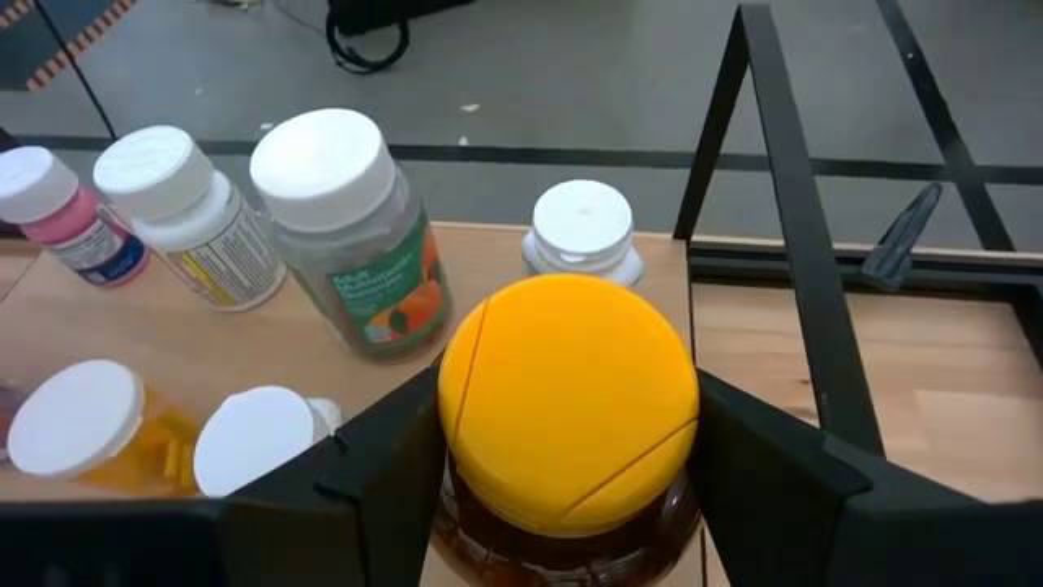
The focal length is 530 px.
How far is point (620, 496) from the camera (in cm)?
8.3
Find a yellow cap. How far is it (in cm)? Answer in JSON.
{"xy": [571, 393], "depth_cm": 9.0}
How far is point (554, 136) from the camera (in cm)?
167.8
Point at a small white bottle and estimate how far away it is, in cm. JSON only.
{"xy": [577, 242], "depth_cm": 20.2}
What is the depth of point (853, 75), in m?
1.725
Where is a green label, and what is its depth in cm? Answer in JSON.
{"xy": [388, 291], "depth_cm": 22.5}
